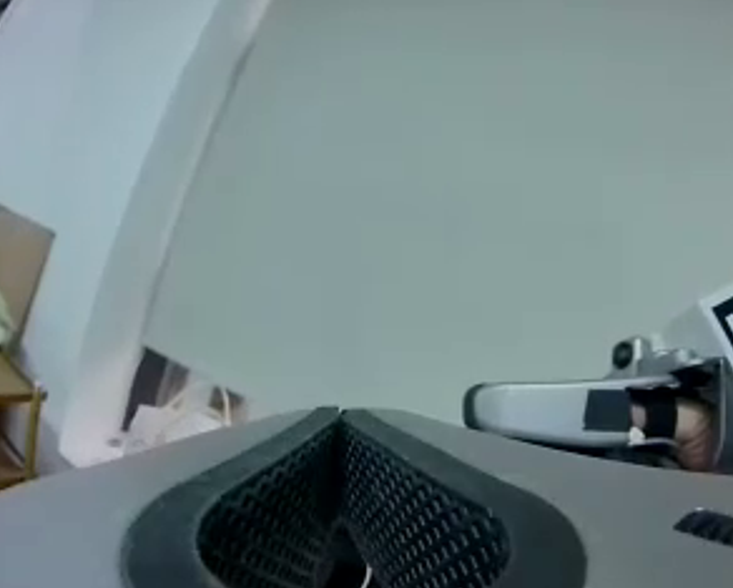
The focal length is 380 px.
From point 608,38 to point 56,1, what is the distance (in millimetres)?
2585

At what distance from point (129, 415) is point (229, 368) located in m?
0.448

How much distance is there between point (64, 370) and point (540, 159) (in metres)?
1.432

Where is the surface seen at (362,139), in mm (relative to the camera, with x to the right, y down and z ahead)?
(-6, -418, 967)

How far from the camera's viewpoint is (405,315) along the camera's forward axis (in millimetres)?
904

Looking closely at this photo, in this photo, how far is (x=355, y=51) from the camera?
997 mm

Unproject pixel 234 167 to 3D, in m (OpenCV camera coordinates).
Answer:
(-0.404, -0.383, 1.064)

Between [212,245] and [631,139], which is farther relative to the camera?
[212,245]

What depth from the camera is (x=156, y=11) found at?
1.010m

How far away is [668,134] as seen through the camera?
76.3cm

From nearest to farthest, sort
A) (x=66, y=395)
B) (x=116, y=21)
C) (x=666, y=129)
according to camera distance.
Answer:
(x=666, y=129) < (x=66, y=395) < (x=116, y=21)

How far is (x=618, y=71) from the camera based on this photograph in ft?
2.624

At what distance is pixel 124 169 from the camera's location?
37.07 inches

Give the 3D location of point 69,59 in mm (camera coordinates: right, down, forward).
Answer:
(-1280, -965, 1131)

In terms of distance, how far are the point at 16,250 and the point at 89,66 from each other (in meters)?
0.771

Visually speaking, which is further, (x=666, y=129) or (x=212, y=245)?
(x=212, y=245)

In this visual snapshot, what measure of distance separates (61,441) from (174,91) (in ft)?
3.618

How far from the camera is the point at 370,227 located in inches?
37.05

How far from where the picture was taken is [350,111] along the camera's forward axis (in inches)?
38.72

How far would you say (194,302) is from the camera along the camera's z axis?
1.057 m

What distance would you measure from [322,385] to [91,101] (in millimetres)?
1260

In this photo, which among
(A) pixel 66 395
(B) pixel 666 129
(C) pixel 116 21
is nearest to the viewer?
(B) pixel 666 129
